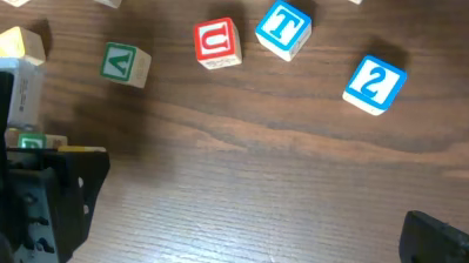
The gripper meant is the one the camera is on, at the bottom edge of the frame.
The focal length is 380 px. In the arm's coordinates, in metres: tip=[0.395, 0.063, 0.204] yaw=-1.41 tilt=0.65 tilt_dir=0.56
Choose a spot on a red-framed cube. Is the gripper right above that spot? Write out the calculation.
Red-framed cube: at (216, 35)
Spot straight below the gripper: (273, 202)
Error right in the image ≈ -0.035 m
Error up in the image ≈ 0.125 m
Image right, in the arm's axes = (cos(yaw), sin(yaw)) = (cos(-1.41), sin(-1.41)) = (0.160, -0.987)
Image up, in the arm's axes = (-sin(yaw), cos(yaw)) = (0.987, 0.160)
Move = error right * image right + error up * image up = -0.035 * (0.160, -0.987) + 0.125 * (0.987, 0.160) = (0.118, 0.055) m
Goal = tip + move = (0.395, 0.063) + (0.118, 0.055) = (0.513, 0.118) m
Distance to move = sqrt(0.118^2 + 0.055^2) = 0.130 m
Lined up (within 0.02 m)? 0.130 >= 0.02, so no
